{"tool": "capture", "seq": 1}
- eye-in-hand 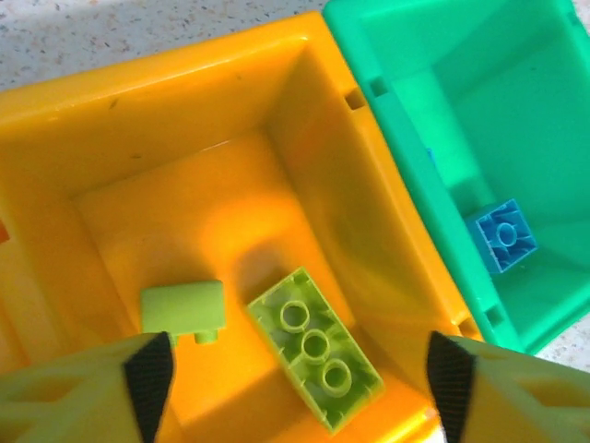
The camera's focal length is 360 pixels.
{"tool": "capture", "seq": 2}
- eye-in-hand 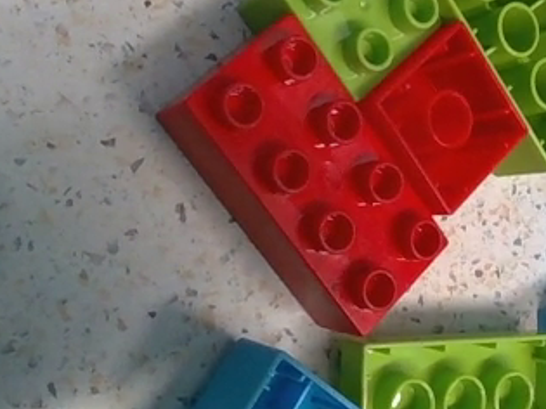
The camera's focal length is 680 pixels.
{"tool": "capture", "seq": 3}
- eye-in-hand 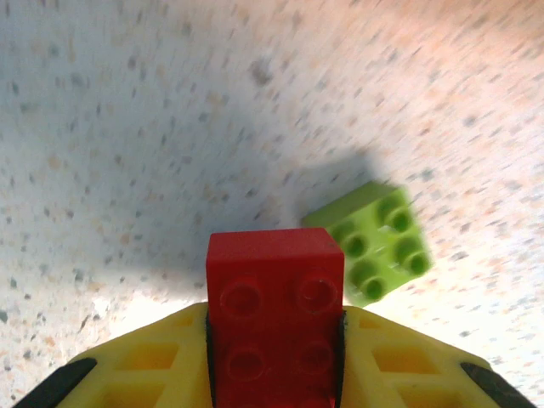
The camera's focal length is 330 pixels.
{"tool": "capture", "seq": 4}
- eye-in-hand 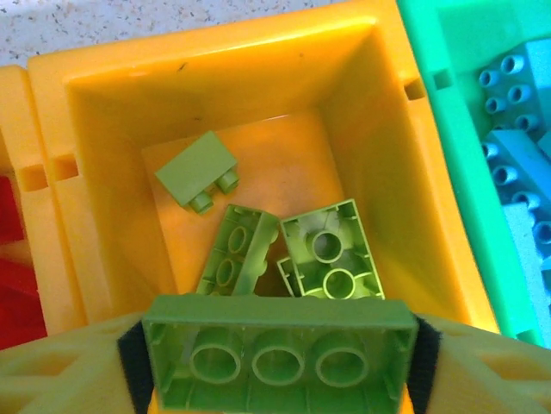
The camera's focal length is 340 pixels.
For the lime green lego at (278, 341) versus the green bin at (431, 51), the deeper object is the green bin.
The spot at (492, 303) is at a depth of 4 in.
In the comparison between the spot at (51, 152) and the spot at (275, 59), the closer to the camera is the spot at (51, 152).
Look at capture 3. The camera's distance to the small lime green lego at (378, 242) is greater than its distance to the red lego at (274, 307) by 1 in.
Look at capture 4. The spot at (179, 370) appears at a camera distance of 3 in.
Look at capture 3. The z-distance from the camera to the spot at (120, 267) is 4 in.
